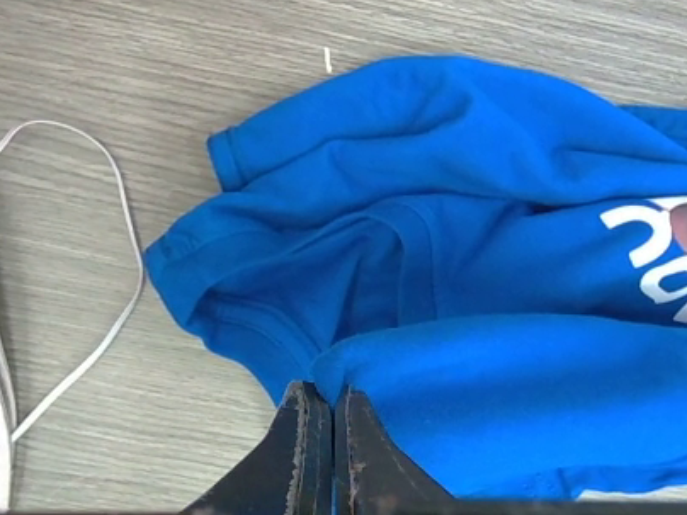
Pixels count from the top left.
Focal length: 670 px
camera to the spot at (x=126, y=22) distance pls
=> The distance between the lens and the spot at (x=126, y=22) is 28.7 centimetres.
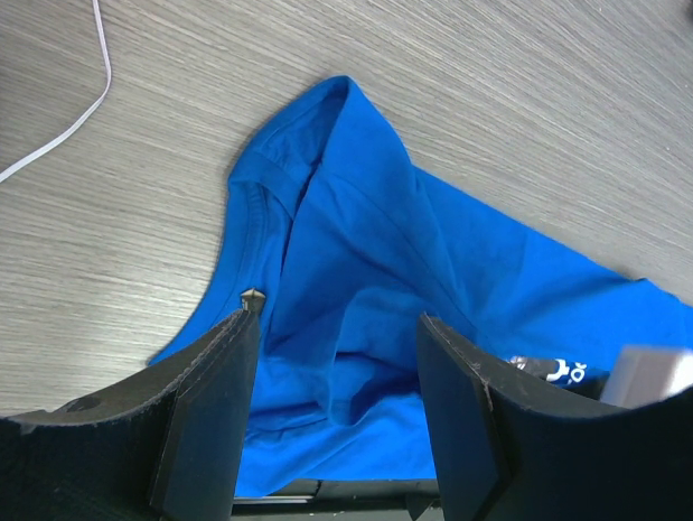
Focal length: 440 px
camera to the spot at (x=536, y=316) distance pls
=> The distance between the lens and the spot at (x=536, y=316) is 40.9 centimetres.
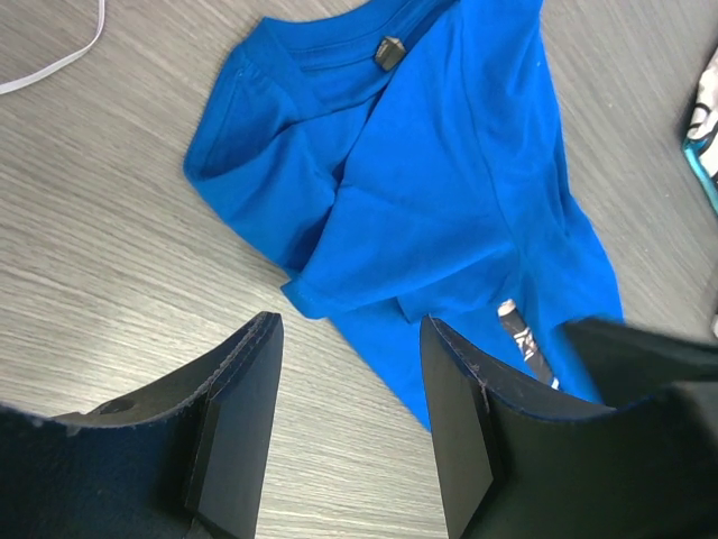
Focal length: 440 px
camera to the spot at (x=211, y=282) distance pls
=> The distance between the lens and the spot at (x=211, y=282) is 23.6 centimetres.
